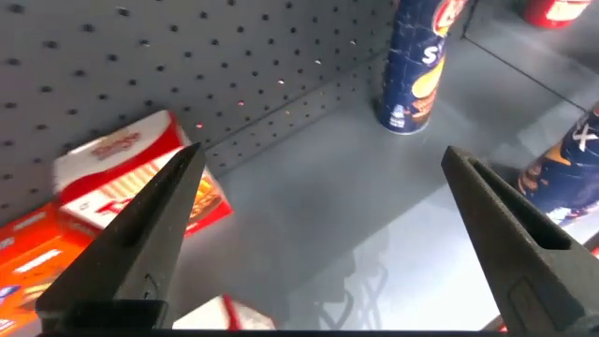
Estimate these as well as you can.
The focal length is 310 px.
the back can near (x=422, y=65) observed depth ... 29 cm
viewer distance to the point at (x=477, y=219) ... 10 cm
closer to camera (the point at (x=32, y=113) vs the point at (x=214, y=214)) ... The point at (x=32, y=113)
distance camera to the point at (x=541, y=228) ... 8 cm
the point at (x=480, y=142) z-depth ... 37 cm
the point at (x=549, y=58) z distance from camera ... 43 cm
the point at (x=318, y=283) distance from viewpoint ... 30 cm
